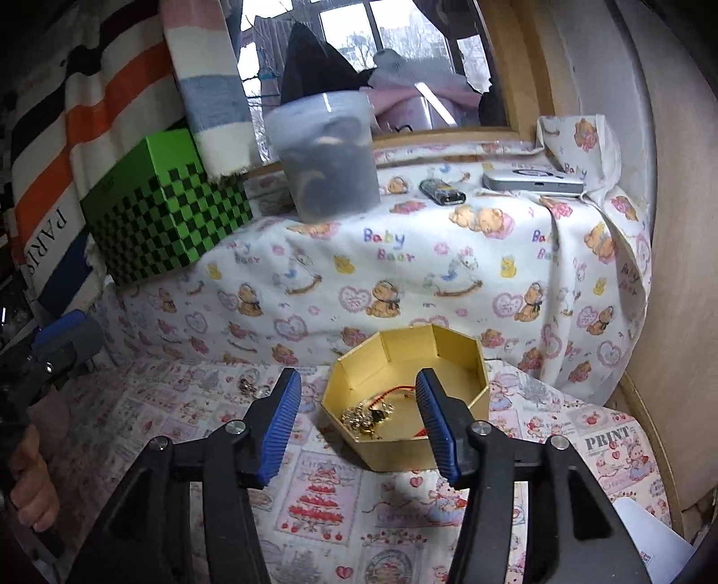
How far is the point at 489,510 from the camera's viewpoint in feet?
0.145

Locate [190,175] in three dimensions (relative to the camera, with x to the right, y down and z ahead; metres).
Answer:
(-0.165, -0.124, 0.211)

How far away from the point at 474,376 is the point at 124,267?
1.298 ft

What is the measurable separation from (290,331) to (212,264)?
0.342 ft

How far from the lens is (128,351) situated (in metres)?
0.375

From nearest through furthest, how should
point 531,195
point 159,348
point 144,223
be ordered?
1. point 531,195
2. point 144,223
3. point 159,348

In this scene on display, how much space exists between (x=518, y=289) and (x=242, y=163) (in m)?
0.285

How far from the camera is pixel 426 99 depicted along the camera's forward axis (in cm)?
29.2

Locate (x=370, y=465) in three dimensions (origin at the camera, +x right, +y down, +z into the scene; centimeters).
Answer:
(0.8, 11.2, 16.6)

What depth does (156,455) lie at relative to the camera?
5.4 cm

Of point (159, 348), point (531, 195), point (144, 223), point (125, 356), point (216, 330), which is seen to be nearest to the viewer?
point (531, 195)

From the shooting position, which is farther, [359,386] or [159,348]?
[159,348]

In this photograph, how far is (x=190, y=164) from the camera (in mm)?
210

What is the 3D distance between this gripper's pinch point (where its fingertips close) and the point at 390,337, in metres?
0.126

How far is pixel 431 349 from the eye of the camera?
0.827 feet

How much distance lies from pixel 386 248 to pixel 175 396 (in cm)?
29.8

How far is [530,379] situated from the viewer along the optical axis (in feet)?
0.710

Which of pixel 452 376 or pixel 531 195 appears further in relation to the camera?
pixel 452 376

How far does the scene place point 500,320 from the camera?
8.58 inches

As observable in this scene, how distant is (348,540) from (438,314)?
0.629ft

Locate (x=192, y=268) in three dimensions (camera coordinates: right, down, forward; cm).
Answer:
(-17.4, -3.5, 24.9)

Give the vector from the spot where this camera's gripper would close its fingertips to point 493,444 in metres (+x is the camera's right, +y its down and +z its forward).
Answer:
(0.038, 0.005, -0.063)

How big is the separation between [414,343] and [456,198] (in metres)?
0.134

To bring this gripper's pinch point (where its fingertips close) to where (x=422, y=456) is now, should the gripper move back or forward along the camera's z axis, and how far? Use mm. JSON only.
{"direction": "forward", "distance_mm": 21}

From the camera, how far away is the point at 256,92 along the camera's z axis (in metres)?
0.662

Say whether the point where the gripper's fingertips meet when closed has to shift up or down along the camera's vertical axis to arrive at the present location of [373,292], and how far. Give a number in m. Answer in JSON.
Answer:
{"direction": "up", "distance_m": 0.045}

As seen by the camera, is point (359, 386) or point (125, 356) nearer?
point (359, 386)
